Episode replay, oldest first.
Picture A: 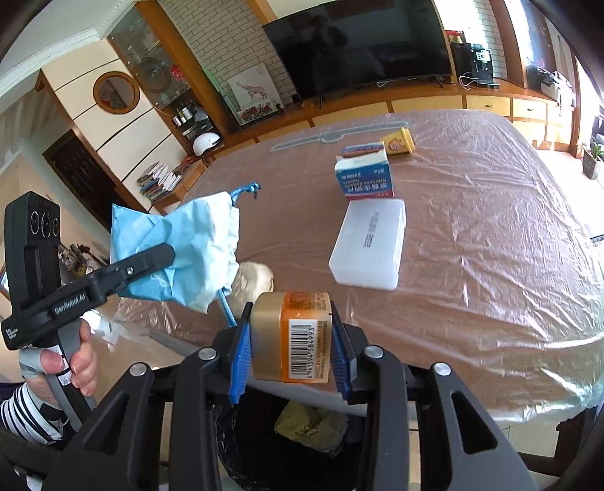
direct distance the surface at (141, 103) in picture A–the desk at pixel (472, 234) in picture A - 2568 millimeters
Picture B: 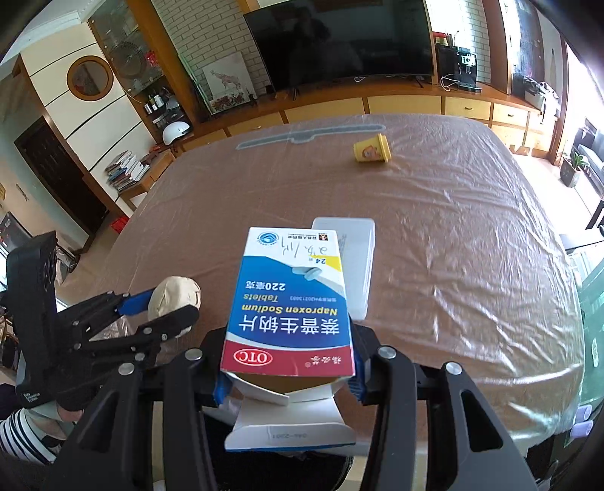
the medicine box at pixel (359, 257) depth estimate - 171 millimeters
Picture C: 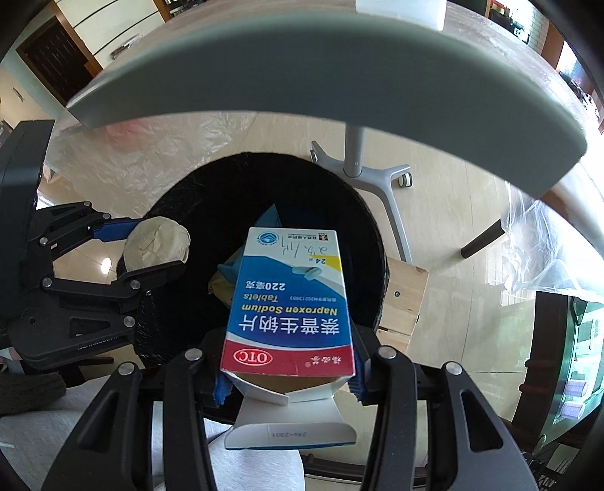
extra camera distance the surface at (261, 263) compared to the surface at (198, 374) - 30 millimeters
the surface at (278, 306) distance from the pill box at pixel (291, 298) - 6 millimeters
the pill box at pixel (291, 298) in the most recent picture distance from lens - 84 millimeters
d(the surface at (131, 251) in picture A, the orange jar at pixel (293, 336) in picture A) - 146 millimeters
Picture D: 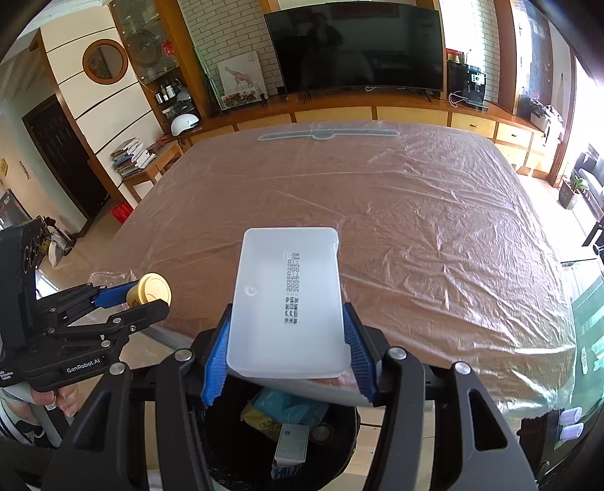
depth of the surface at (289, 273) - 116 millimeters
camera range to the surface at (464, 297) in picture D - 159 millimeters
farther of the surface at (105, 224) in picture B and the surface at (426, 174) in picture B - the surface at (105, 224) in picture B
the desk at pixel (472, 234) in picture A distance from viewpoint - 163 millimeters
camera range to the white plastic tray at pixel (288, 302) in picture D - 107 millimeters
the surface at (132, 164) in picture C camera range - 346 millimeters
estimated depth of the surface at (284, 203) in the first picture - 302 millimeters
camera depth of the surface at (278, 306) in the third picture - 82 millimeters
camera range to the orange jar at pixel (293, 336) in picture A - 99 millimeters
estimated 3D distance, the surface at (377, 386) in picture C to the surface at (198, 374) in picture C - 59 millimeters
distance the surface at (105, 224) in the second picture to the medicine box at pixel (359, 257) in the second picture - 3401 millimeters
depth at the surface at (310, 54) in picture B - 1166 millimeters
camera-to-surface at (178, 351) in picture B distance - 193 millimeters
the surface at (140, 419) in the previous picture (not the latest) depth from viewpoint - 47 millimeters
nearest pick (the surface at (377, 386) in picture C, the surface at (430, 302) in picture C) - the surface at (377, 386) in picture C
